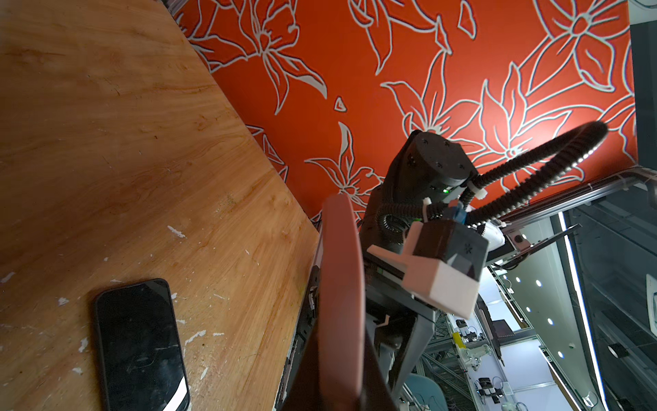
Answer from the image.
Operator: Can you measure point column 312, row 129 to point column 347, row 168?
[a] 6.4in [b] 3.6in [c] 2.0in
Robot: a
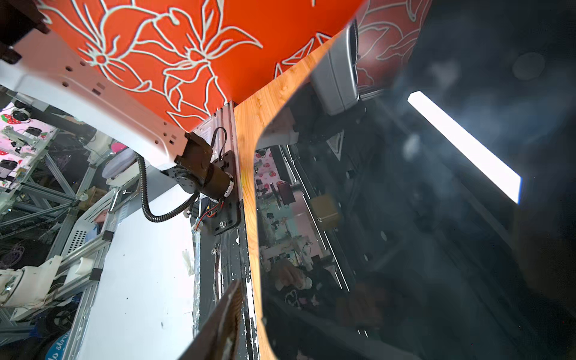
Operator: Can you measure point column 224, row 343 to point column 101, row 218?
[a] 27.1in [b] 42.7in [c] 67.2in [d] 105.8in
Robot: b
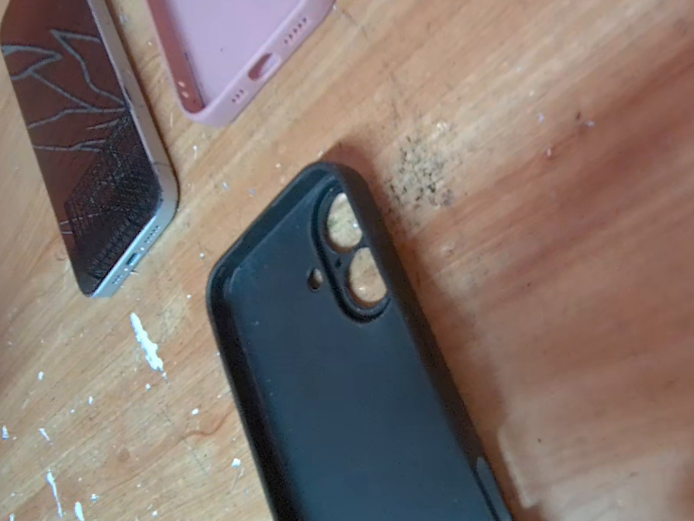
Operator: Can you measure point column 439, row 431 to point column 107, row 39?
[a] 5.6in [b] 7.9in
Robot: b
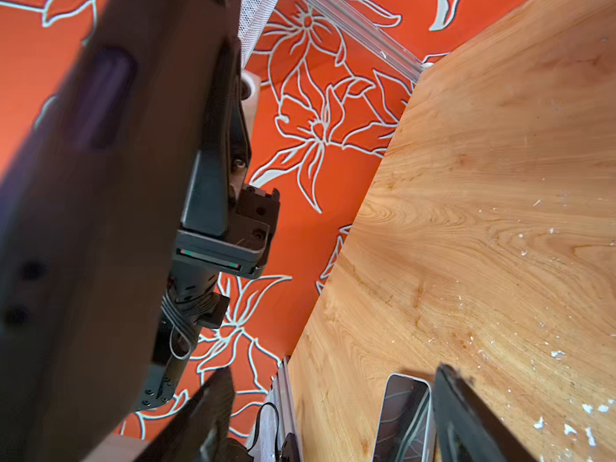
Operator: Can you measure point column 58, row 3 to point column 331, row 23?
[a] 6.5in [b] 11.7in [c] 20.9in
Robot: c
